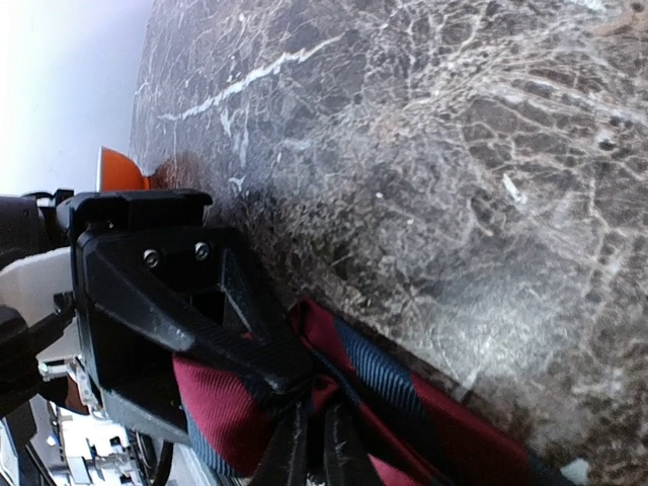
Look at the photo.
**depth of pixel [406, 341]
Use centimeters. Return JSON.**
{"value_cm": 7.9}

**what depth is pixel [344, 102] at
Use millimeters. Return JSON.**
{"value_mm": 93}

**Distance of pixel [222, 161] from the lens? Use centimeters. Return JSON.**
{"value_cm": 16.7}

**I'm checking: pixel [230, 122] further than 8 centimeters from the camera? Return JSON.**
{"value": true}

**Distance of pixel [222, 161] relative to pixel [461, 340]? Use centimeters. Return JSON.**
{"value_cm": 14.1}

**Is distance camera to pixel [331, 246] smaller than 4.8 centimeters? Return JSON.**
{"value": false}

